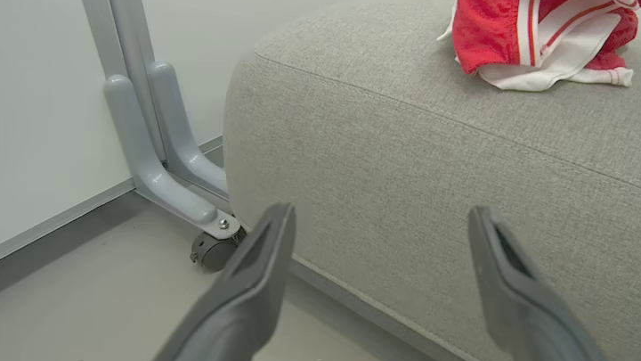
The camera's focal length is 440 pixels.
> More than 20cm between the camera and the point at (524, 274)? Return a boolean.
False
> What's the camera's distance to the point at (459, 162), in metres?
That's 0.332m.
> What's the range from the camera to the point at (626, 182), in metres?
Maybe 0.277m.
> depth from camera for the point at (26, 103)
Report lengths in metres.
Roughly 0.559m.
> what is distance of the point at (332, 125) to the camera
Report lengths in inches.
It's roughly 15.7in from the lens.
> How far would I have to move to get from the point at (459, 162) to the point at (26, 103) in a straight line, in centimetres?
Best guess: 51.9cm.
